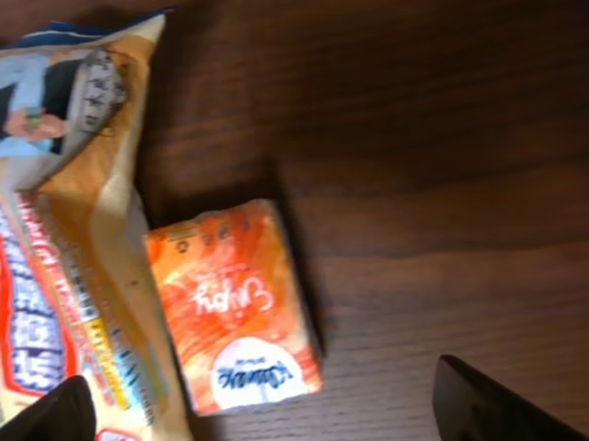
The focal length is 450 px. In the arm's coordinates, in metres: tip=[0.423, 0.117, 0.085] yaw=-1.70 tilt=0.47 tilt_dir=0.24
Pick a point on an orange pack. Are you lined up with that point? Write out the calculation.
Orange pack: pixel (222, 269)
Spot straight below the gripper: (283, 343)
Error right in the picture ~ -0.022 m
Error up in the picture ~ 0.026 m
Picture right, in the arm's axes = (cos(yaw), sin(yaw)) = (cos(-1.70), sin(-1.70)) = (-0.129, -0.992)
Picture up, in the arm's axes = (-sin(yaw), cos(yaw)) = (0.992, -0.129)
Move = error right * picture right + error up * picture up = -0.022 * (-0.129, -0.992) + 0.026 * (0.992, -0.129) = (0.029, 0.018) m
Goal = tip + move = (0.423, 0.117) + (0.029, 0.018) = (0.452, 0.135) m
Length of the move = sqrt(0.029**2 + 0.018**2) = 0.034 m
Lined up (within 0.02 m)? 0.034 >= 0.02, so no
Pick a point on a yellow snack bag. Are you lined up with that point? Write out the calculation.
Yellow snack bag: pixel (22, 111)
Spot straight below the gripper: (283, 343)
Error right in the picture ~ -0.079 m
Error up in the picture ~ 0.077 m
Picture right, in the arm's axes = (cos(yaw), sin(yaw)) = (cos(-1.70), sin(-1.70)) = (-0.129, -0.992)
Picture up, in the arm's axes = (-sin(yaw), cos(yaw)) = (0.992, -0.129)
Move = error right * picture right + error up * picture up = -0.079 * (-0.129, -0.992) + 0.077 * (0.992, -0.129) = (0.087, 0.068) m
Goal = tip + move = (0.423, 0.117) + (0.087, 0.068) = (0.510, 0.185) m
Length of the move = sqrt(0.087**2 + 0.068**2) = 0.110 m
Lined up (within 0.02 m)? 0.110 >= 0.02, so no
